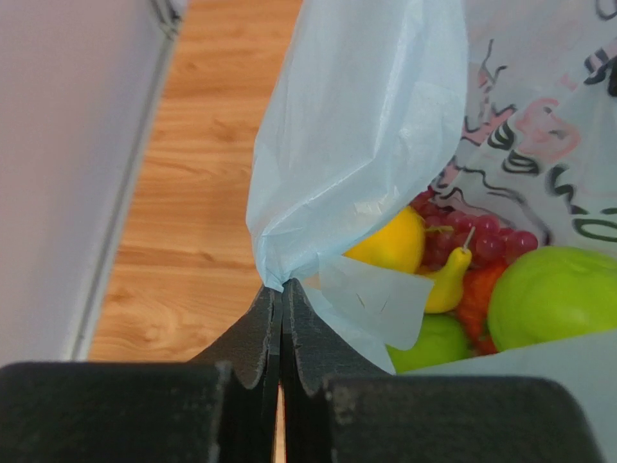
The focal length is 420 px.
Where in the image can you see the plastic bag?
(362, 125)

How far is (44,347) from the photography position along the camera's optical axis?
0.443 metres

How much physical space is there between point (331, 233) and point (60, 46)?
47.2 centimetres

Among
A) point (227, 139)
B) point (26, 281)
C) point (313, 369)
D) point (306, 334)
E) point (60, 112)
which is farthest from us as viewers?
point (227, 139)

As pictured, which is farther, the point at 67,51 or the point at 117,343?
the point at 67,51

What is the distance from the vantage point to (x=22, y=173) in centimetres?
41.0

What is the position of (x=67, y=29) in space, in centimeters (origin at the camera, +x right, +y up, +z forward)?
(-28.1, 23.6, 46.9)

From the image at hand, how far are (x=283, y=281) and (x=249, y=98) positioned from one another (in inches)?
18.66

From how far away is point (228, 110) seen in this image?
1.829ft

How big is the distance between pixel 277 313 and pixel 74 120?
49.1cm

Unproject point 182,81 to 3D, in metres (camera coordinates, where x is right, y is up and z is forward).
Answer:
(-0.181, 0.213, 0.587)

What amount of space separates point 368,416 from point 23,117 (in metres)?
0.496

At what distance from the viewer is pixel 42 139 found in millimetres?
435

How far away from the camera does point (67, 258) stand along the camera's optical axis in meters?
0.485

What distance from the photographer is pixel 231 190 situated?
503mm

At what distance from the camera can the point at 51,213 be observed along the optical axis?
1.491ft

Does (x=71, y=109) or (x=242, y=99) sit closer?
(x=71, y=109)

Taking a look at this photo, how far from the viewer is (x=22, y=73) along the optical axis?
405 mm
